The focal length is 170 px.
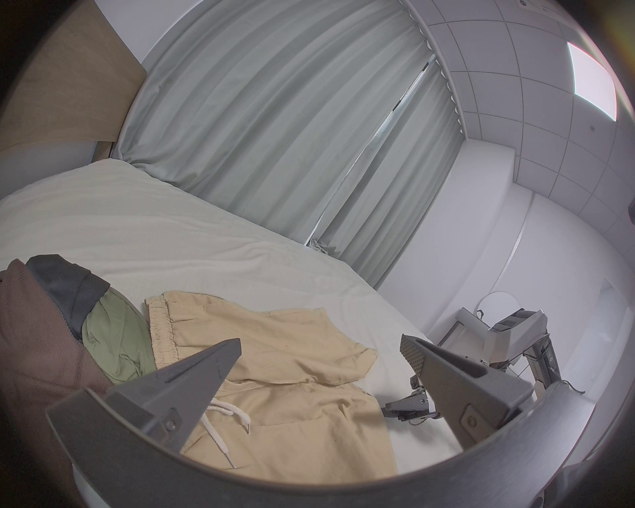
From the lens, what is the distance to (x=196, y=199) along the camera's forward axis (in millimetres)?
781

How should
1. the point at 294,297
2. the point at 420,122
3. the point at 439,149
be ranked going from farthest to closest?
the point at 439,149
the point at 420,122
the point at 294,297

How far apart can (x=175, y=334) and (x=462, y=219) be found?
8.433 feet

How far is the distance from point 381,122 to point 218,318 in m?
1.611

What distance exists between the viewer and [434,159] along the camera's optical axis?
5.263 feet

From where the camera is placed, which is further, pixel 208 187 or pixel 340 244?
pixel 340 244

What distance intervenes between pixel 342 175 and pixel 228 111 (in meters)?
0.871

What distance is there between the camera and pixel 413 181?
1.598 metres

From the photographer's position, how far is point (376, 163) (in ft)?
4.231

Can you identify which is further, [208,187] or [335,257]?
[335,257]

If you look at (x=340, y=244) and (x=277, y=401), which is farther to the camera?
(x=340, y=244)

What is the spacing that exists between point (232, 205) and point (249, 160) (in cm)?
29.7

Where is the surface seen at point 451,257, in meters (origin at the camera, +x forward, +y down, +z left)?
(1.742, 0.036, -1.613)

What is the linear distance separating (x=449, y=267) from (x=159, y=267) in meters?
2.409

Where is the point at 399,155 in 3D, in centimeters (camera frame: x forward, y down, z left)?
(133.1, -89.6, -74.7)

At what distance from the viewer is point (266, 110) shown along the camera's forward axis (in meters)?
0.801

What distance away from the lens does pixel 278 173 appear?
3.328ft

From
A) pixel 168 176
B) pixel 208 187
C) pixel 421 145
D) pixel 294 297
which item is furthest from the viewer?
pixel 421 145

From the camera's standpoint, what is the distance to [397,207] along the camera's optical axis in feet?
5.531

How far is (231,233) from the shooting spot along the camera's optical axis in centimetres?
67.9

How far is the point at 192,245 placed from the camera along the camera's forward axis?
1.378ft

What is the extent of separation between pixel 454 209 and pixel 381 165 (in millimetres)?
1317

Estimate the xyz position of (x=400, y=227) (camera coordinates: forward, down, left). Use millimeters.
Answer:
(1816, -307, -944)
